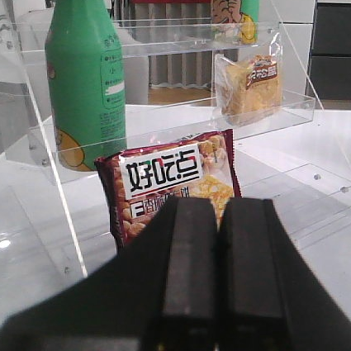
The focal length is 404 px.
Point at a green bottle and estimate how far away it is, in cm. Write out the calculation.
Pixel: (82, 62)
Edge pixels: (46, 65), (122, 59)
Apparent span = √((122 − 46)² + (65 − 59)²) = 76 px
Real span ≈ 6.3 cm
Distance = focal length × real span / apparent span = 404 × 6.3 / 76 = 33.5 cm
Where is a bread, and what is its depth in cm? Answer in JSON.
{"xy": [245, 85], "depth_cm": 47.7}
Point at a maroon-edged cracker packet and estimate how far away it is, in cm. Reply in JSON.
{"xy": [175, 182], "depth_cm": 37.1}
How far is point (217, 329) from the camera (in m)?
0.072
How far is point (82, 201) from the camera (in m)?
0.524
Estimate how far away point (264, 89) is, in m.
0.499
